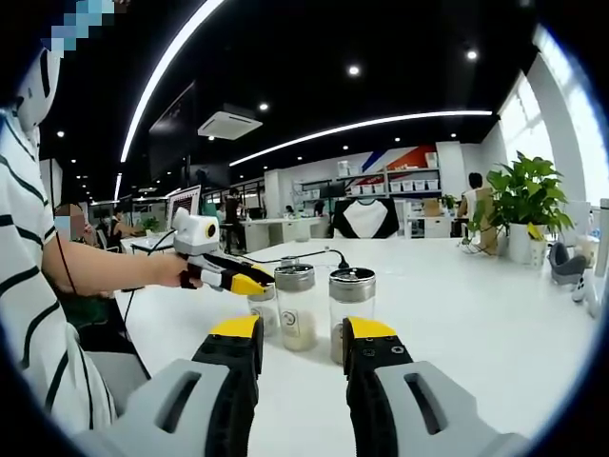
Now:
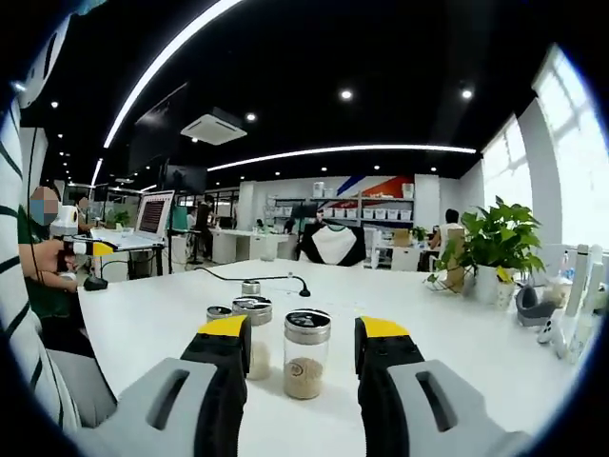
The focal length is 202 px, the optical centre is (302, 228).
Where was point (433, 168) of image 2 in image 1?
[453, 135]
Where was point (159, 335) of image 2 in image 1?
[201, 321]
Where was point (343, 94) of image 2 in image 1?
[351, 70]
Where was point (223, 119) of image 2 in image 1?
[235, 113]
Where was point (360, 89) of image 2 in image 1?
[365, 62]
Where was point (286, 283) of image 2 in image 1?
[324, 257]
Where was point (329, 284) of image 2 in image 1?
[367, 255]
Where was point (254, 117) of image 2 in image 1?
[266, 106]
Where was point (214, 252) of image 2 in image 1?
[248, 243]
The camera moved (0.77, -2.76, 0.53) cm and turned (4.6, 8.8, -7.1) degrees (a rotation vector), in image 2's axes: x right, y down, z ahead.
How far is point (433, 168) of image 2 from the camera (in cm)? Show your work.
In image 1: (453, 135)
Lens distortion: too large to triangulate
Depth ~ 424.2 cm
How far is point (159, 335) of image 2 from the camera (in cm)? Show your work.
In image 1: (201, 321)
Lens distortion: too large to triangulate
Depth ~ 27.6 cm
